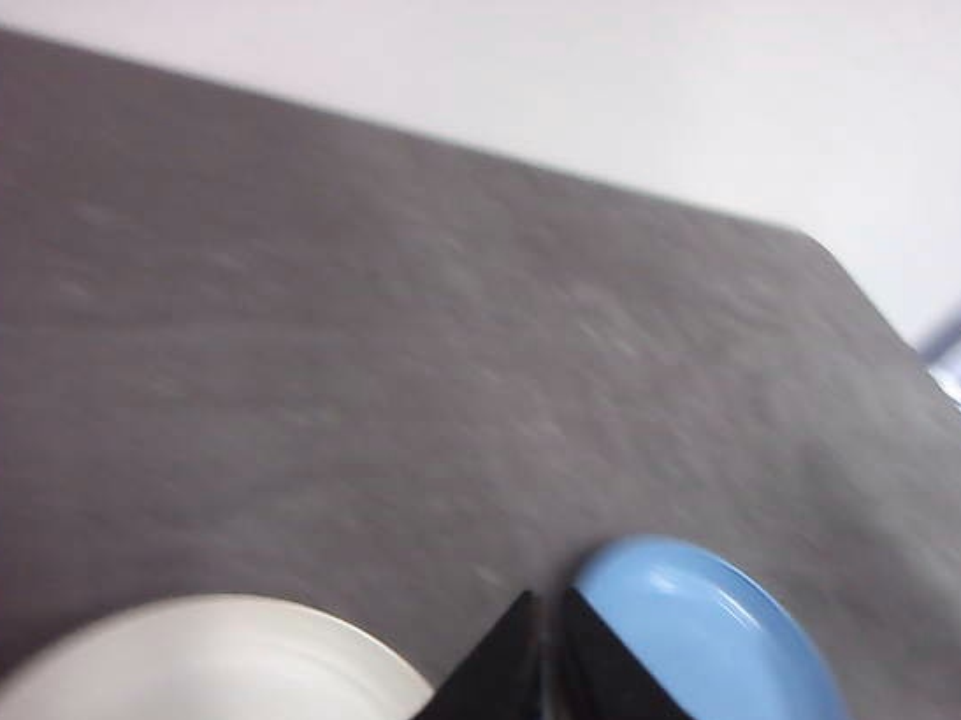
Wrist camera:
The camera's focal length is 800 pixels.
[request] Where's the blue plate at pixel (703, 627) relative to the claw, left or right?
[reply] Confirmed: right.
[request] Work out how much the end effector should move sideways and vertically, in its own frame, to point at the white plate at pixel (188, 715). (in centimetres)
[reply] Shift 15.0cm to the left and 15.8cm down.
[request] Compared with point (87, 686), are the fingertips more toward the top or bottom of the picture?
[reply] The fingertips are nearer the top of the picture than point (87, 686).
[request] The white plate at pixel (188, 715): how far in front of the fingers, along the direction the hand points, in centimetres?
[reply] Close to 16.2cm.
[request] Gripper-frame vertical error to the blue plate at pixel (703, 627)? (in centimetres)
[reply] It's 23.3cm down.
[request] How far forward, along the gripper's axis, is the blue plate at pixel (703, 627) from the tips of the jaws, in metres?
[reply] It's 0.330m.
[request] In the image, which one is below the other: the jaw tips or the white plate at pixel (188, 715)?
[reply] In the image, the white plate at pixel (188, 715) is below the jaw tips.
